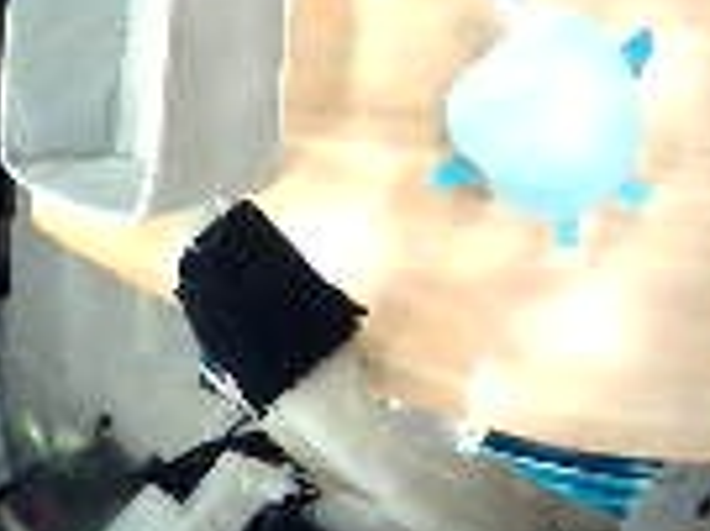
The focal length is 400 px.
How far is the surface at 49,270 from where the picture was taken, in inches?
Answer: 69.6 inches
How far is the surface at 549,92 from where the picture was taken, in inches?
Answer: 7.8 inches
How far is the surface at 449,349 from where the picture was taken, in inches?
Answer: 14.1 inches
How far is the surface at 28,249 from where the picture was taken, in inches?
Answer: 71.5 inches
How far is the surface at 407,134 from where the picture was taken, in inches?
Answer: 12.3 inches
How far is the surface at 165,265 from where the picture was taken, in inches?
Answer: 17.3 inches
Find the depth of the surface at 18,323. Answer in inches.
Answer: 81.9 inches
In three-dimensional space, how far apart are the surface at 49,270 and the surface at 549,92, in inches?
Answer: 91.7 inches
